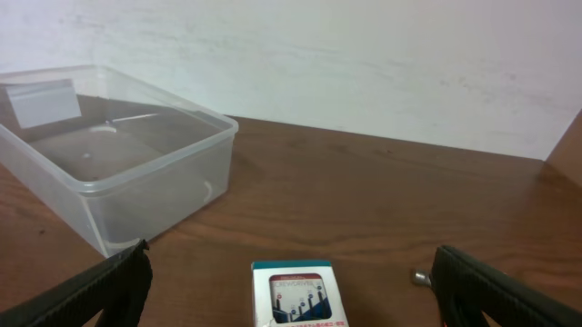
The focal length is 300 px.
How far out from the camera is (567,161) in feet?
1.947

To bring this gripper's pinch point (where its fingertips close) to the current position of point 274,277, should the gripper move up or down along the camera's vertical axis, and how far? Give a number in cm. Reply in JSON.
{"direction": "down", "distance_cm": 7.1}

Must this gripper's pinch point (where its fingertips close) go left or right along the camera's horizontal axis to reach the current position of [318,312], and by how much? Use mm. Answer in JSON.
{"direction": "right", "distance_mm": 26}

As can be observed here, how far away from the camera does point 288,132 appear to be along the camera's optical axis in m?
0.595

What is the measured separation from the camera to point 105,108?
0.500 m

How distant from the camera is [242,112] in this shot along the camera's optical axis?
0.610 m

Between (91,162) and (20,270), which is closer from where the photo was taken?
(20,270)

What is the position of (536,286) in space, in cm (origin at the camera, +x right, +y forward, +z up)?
(27.8, 32.7, -13.9)

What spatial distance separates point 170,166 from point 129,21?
403mm

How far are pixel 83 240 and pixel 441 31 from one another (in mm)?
613

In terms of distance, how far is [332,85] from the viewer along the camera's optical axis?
1.884ft

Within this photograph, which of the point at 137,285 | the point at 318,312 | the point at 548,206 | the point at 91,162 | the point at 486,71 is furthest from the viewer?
the point at 486,71

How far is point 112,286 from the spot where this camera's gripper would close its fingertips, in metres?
0.049

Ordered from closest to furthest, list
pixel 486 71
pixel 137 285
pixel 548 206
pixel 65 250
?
pixel 137 285
pixel 65 250
pixel 548 206
pixel 486 71

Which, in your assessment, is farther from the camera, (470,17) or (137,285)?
(470,17)

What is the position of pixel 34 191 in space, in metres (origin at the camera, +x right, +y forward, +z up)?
(-0.295, 0.339, -0.034)

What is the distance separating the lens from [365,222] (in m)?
0.385

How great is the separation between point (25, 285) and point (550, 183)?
2.574ft

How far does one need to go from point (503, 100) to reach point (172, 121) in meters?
0.612

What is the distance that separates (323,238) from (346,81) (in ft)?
1.109

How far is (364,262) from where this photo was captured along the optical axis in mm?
324

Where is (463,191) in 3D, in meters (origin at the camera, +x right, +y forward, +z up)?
(0.290, 0.486, -0.048)

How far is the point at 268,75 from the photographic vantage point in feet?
1.870

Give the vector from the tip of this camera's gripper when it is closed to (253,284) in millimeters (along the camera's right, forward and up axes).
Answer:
(-31, 168, -75)

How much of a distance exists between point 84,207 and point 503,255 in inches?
18.08

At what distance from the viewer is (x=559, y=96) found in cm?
56.9

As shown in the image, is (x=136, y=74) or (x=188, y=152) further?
(x=136, y=74)
